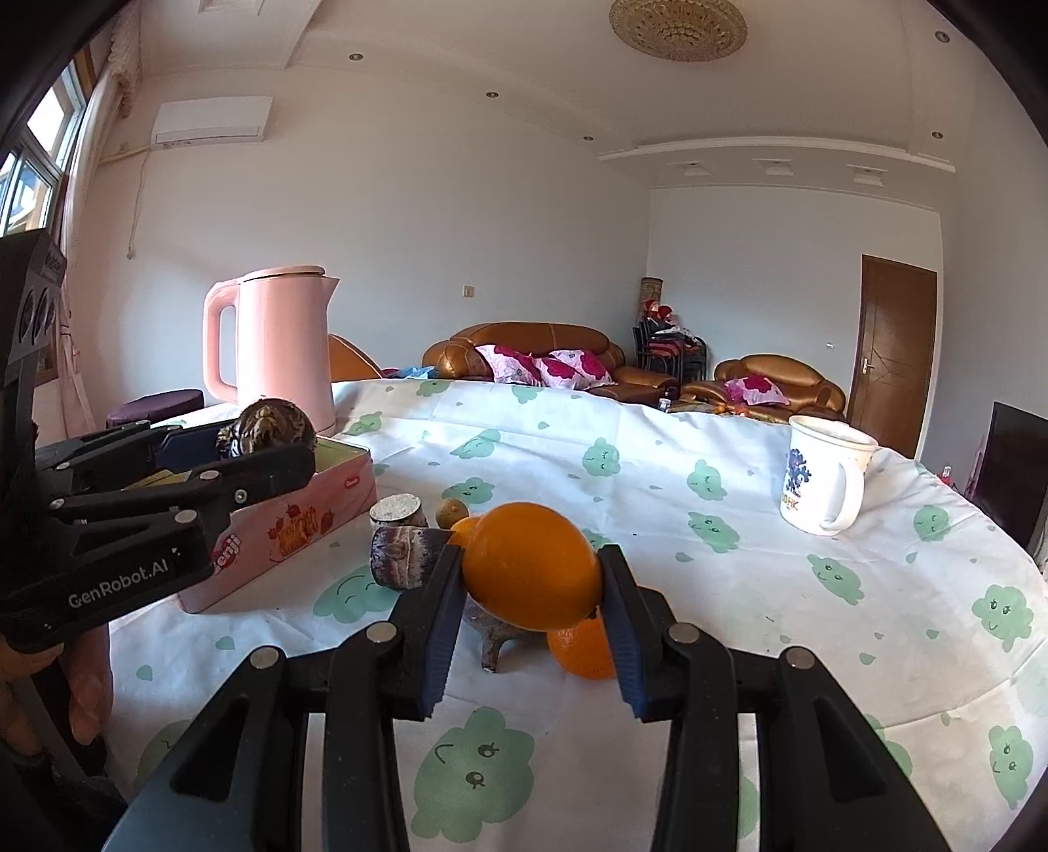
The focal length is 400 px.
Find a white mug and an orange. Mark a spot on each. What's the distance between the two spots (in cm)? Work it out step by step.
White mug: at (827, 463), depth: about 28.4 cm
Orange: at (529, 566), depth: about 10.0 cm
Offset in the image plane: about 26.5 cm
Depth offset = 28.4 - 10.0 = 18.4 cm
Total distance = sqrt(offset in the image plane^2 + depth offset^2) = sqrt(26.5^2 + 18.4^2) = 32.3 cm
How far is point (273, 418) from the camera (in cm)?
13.9
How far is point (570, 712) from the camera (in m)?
0.152
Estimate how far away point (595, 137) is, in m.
3.045
